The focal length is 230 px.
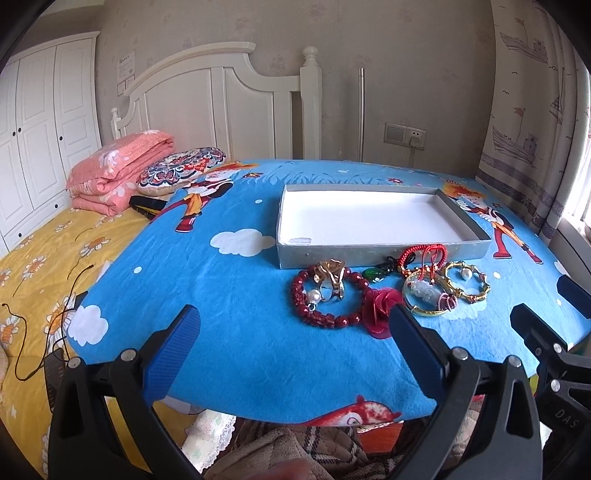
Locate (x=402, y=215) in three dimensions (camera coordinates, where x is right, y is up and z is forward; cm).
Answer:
(17.5, 4.5, 33.9)

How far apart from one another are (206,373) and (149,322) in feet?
0.289

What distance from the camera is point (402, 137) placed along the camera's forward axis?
2.586ft

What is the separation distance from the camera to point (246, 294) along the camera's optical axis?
222 millimetres

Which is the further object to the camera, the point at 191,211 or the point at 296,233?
the point at 191,211

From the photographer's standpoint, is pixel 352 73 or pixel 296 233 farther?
pixel 352 73

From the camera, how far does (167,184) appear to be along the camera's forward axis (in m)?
0.665

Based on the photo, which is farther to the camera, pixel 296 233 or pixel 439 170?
pixel 439 170

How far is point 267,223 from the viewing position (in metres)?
0.332

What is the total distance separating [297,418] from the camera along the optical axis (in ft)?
0.410

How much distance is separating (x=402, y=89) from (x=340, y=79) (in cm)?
25.4

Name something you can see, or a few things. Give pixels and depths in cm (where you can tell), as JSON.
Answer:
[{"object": "green pendant", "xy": [373, 275], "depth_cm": 23.0}, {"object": "red bead bracelet", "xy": [329, 319]}, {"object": "red cord bracelet", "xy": [425, 257]}, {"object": "blue cloth", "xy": [229, 295], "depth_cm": 22.1}, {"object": "patterned cushion", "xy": [181, 170], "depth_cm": 68.0}, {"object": "folded pink quilt", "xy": [118, 170], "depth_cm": 76.0}]

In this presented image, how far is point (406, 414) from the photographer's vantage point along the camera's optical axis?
0.380 ft

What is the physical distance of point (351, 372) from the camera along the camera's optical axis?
0.499ft

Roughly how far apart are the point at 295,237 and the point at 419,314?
0.581 feet

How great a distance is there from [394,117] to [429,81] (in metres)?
0.238

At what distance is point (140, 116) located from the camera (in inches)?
41.71

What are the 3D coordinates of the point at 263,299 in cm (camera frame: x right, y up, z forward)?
(-3.1, -5.5, 21.8)
